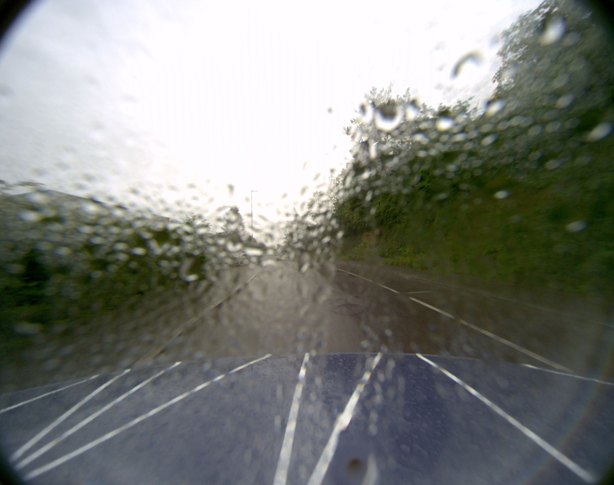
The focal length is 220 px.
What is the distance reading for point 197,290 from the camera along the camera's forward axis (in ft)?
25.7

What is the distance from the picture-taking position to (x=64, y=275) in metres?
4.04

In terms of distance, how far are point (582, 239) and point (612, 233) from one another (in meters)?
0.59

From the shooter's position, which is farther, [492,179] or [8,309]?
[492,179]

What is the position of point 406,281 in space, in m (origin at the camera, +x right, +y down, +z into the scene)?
(4.25, 1.58, 9.30)

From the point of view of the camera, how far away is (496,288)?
22.8ft

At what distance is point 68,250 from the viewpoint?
402 cm

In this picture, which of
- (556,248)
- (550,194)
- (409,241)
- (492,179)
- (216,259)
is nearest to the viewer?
(556,248)

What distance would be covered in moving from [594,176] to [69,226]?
11.8 metres

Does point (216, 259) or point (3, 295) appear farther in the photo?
point (216, 259)

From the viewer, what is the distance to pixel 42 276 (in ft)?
11.2

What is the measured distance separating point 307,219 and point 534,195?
53.3 metres

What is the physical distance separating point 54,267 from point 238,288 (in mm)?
4919

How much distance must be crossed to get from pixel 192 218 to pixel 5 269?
6936mm

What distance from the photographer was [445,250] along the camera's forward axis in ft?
31.6

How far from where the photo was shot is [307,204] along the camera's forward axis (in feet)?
163

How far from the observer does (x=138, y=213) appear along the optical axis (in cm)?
1759

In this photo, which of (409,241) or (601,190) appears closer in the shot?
(601,190)

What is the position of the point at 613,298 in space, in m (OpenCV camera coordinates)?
(6.40, 1.12, 4.52)

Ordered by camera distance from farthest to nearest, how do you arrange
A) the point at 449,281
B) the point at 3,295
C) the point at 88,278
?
the point at 449,281 → the point at 88,278 → the point at 3,295

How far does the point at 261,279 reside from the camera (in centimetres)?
1116

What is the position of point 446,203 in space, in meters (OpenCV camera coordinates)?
(7.30, -2.18, 11.39)

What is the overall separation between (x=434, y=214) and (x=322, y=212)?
111 ft
